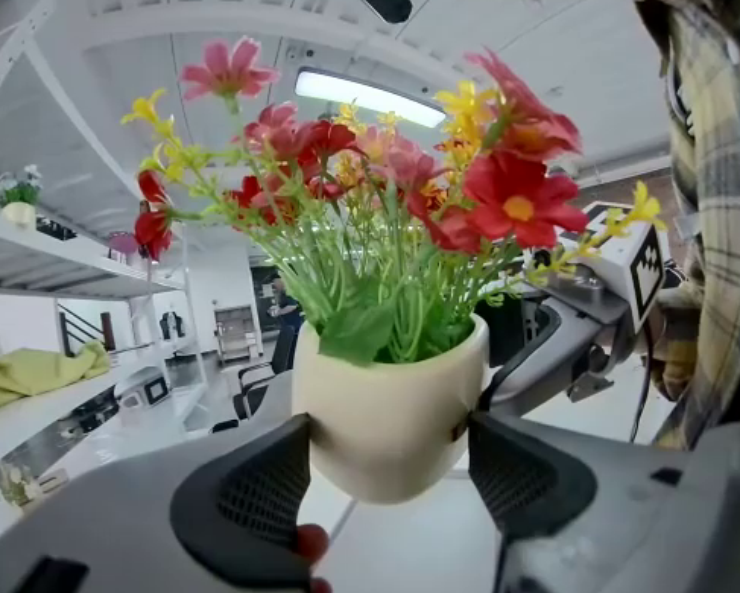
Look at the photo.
Distance of the point at 211,125 relative to the point at 254,333 in feet? Format: JSON

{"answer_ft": 14}

Report the depth value at the point at 365,99. Measure in feet. Format: JSON

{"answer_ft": 5}

Along the camera's optical axis, how much farther is the point at 198,320 than the point at 211,125 in feet? Format: JSON

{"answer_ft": 9}

Distance of the point at 221,123 from the lens in feet? Format: JSON

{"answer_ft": 6}

